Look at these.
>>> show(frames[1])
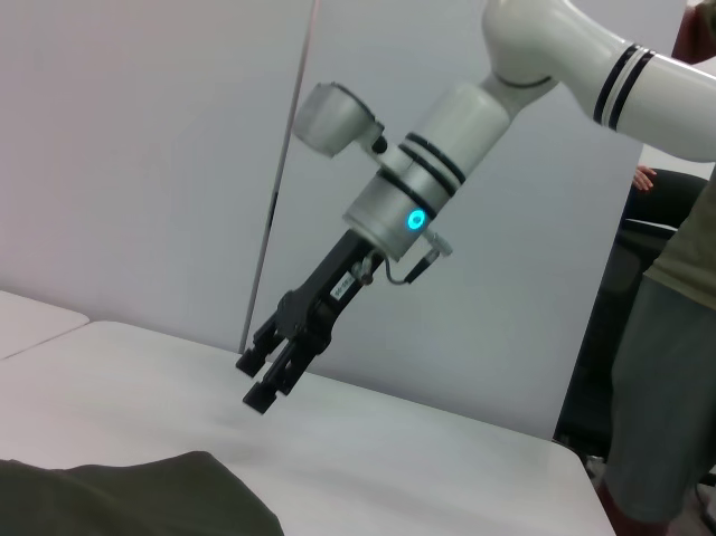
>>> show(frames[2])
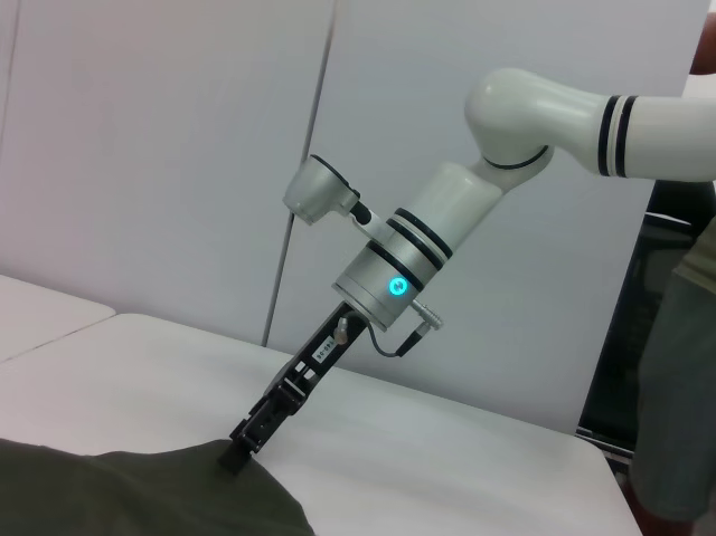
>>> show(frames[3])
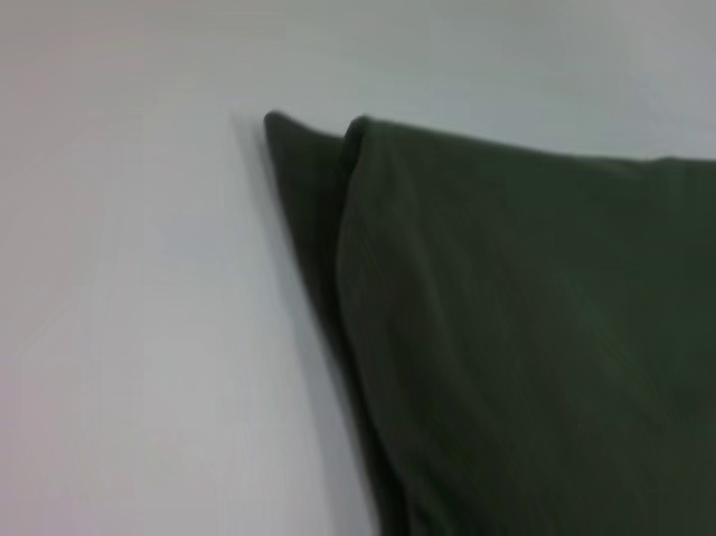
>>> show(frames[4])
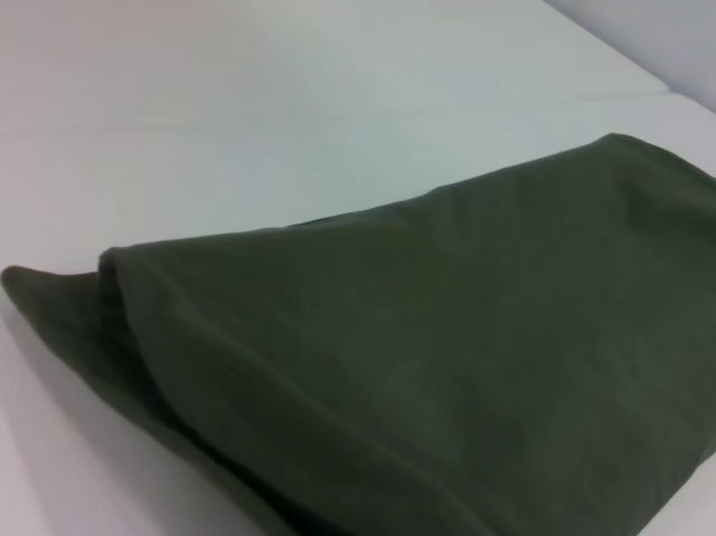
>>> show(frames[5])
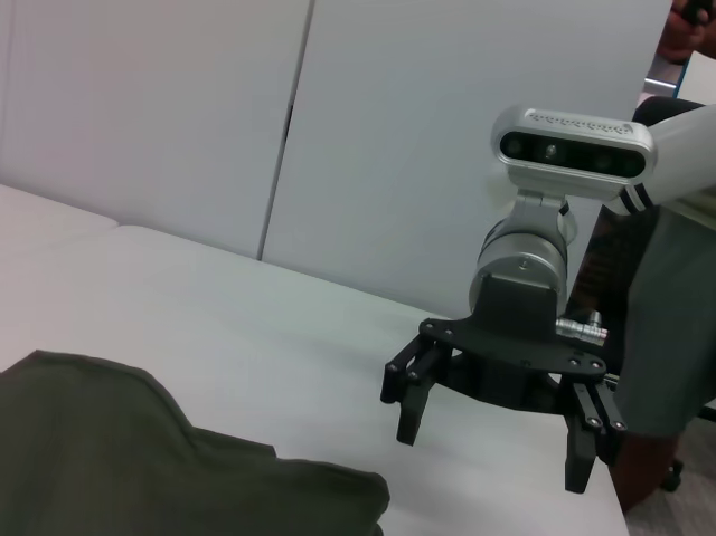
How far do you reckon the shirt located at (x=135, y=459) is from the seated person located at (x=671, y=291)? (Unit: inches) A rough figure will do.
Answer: 37
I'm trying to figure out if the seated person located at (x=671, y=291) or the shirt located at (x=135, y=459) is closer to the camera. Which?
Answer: shirt
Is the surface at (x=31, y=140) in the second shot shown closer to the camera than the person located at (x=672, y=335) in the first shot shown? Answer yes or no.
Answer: yes
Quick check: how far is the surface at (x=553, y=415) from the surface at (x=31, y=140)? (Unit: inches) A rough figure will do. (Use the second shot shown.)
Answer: 28
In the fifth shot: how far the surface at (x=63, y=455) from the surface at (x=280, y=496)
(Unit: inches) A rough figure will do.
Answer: 5
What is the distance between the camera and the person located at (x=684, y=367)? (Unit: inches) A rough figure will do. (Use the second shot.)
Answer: 42
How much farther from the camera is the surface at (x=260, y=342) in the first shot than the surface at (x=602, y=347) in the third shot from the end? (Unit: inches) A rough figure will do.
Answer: 11
